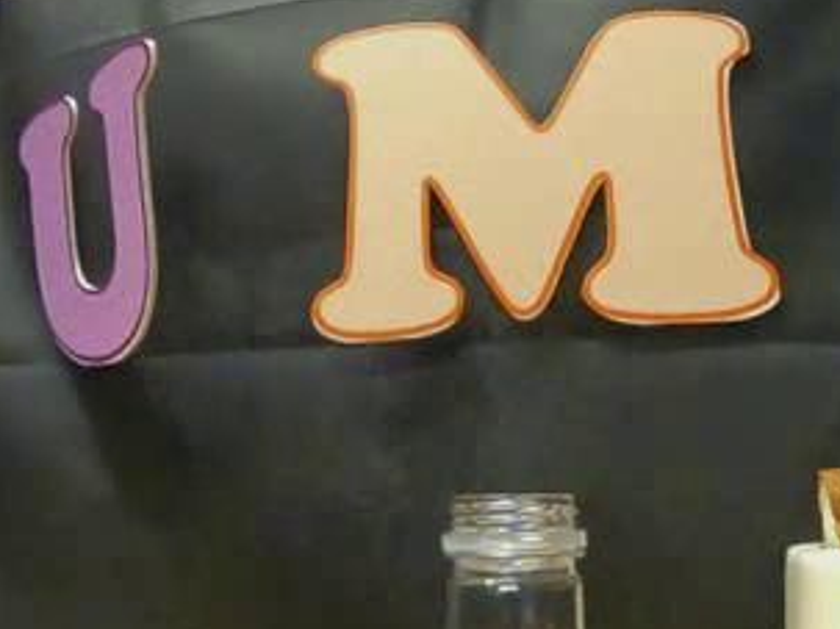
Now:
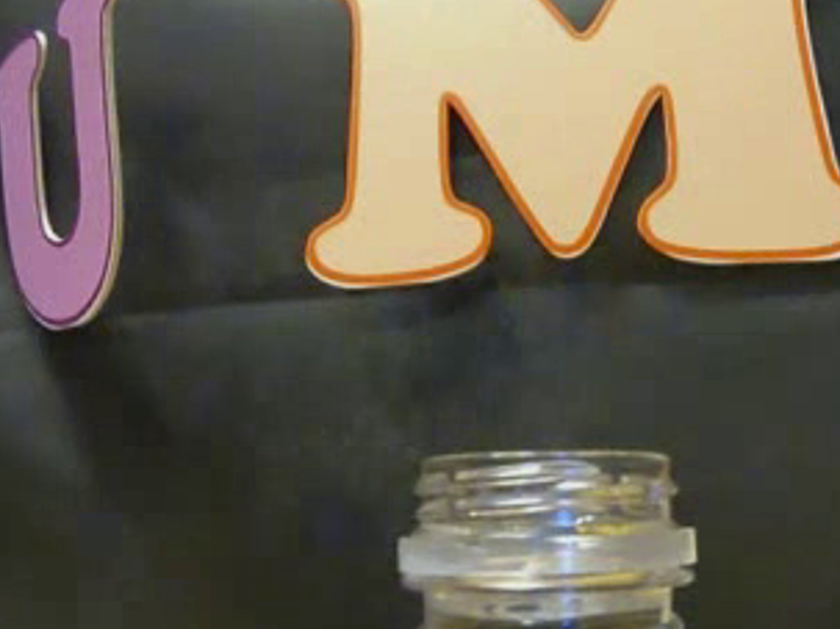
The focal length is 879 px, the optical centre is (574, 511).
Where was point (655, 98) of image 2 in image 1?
[599, 183]
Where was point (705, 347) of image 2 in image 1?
[637, 393]
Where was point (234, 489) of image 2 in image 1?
[247, 505]
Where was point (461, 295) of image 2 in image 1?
[439, 348]
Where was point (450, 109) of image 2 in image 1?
[430, 190]
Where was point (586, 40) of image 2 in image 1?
[543, 132]
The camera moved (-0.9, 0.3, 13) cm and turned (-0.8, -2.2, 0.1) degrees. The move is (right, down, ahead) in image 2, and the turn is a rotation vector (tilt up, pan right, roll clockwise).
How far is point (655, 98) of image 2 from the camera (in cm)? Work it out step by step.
Match in image 1: (599, 183)
Lens distortion: too large to triangulate
Depth ≈ 51.2 cm
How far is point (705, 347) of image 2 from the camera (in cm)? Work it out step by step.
Match in image 1: (637, 393)
Lens distortion: too large to triangulate
Depth ≈ 53.3 cm
